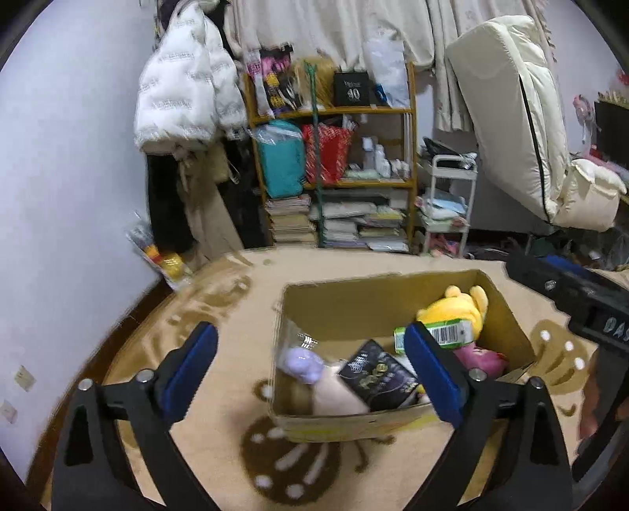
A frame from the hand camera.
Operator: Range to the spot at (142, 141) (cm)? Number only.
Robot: 53.9
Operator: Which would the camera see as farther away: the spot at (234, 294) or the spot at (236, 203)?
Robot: spot at (236, 203)
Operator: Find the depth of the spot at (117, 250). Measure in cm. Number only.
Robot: 84.7
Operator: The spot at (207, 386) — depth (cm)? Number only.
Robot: 26.7
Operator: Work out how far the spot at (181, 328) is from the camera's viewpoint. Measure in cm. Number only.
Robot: 36.3
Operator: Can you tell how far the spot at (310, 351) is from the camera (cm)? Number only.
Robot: 21.0
